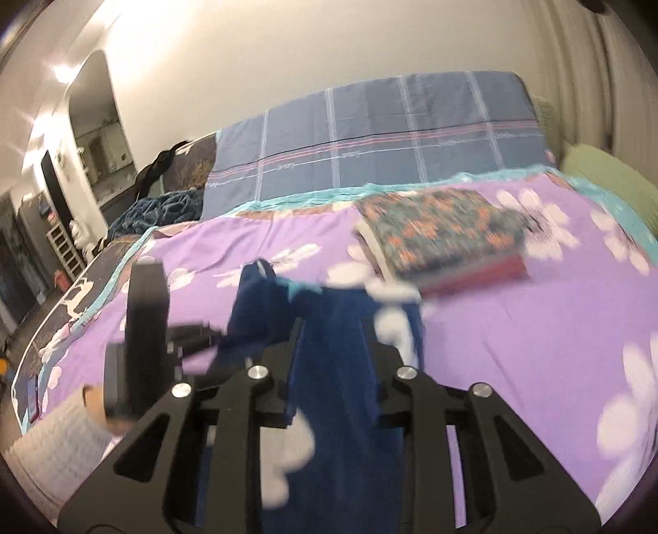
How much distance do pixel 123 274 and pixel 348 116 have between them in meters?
0.991

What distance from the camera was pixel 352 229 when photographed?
596 mm

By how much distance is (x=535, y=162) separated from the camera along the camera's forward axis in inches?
25.63

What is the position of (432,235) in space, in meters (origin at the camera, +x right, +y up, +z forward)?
(0.139, 0.036, 0.322)

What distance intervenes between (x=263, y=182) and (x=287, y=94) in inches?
19.12

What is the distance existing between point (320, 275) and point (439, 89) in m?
0.912

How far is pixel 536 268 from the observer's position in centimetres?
30.0

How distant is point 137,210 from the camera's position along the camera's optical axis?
0.991 m

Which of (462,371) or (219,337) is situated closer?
(462,371)

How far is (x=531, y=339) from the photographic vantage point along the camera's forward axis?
0.647ft

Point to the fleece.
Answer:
[333,370]

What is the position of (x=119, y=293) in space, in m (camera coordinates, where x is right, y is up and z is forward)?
(-0.656, -0.099, 0.588)

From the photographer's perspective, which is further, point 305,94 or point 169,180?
point 169,180

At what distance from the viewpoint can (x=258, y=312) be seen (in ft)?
0.881

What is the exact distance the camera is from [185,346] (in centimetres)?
20.2

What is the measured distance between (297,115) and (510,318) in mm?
1025

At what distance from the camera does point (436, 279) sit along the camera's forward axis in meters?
0.294

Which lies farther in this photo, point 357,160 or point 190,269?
point 357,160
